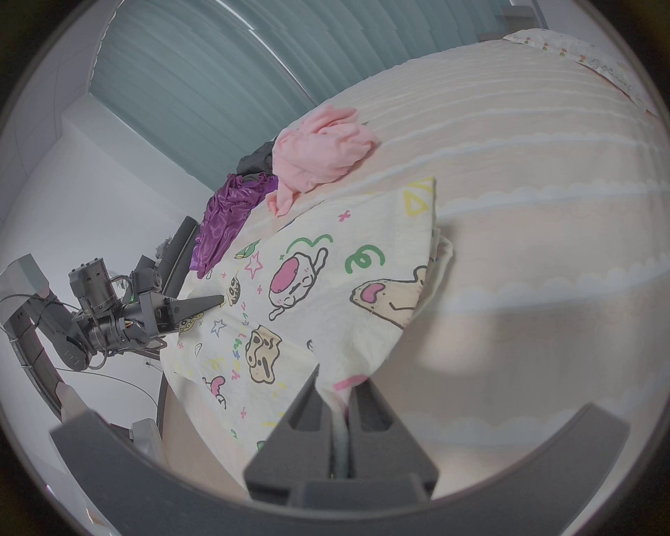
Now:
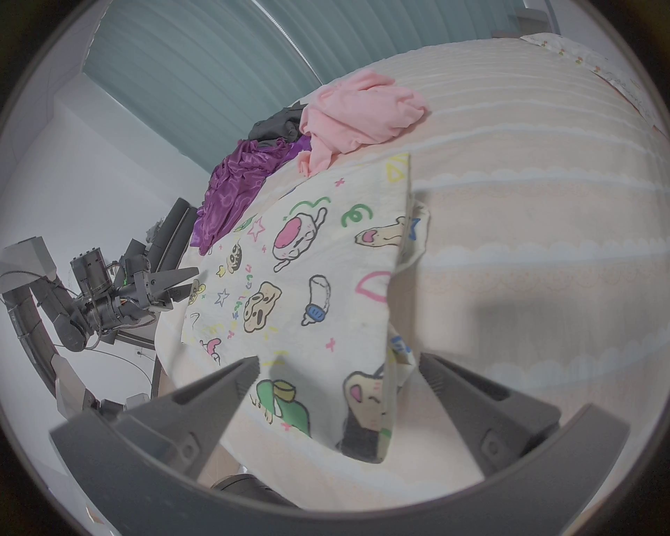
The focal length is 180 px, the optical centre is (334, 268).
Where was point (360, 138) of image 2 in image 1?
[314, 178]
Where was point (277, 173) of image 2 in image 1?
[259, 206]
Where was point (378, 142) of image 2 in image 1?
[329, 181]
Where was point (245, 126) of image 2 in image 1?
[246, 147]
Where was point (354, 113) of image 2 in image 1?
[304, 158]
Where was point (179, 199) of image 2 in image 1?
[187, 217]
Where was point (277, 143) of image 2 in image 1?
[259, 177]
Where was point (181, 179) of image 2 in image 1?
[188, 198]
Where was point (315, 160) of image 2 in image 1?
[281, 200]
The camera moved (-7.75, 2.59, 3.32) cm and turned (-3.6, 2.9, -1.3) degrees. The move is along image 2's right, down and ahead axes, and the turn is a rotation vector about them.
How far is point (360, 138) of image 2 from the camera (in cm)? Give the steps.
Match in image 1: (314, 178)
Lens distortion: too large to triangulate
Estimated depth ~ 21.8 cm
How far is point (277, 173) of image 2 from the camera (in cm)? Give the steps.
Match in image 1: (259, 206)
Lens distortion: too large to triangulate
Estimated depth ~ 35.3 cm
